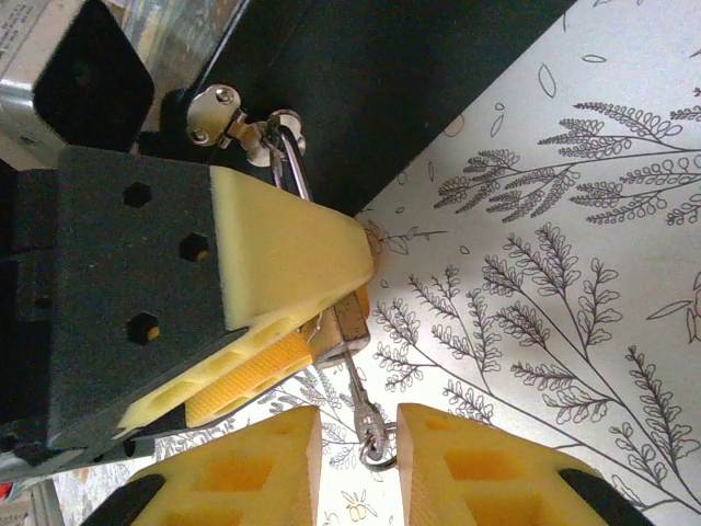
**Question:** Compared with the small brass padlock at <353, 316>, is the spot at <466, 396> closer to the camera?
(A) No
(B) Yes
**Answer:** (A) No

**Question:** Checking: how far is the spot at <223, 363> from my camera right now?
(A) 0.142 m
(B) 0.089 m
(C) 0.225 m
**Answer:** (B) 0.089 m

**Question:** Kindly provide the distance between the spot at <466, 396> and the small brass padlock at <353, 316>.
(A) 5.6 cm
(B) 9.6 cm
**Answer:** (A) 5.6 cm

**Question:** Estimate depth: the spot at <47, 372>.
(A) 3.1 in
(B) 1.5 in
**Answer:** (A) 3.1 in

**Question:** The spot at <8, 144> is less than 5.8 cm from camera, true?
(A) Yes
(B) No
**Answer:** (B) No

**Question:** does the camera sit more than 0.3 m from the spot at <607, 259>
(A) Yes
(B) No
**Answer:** (B) No

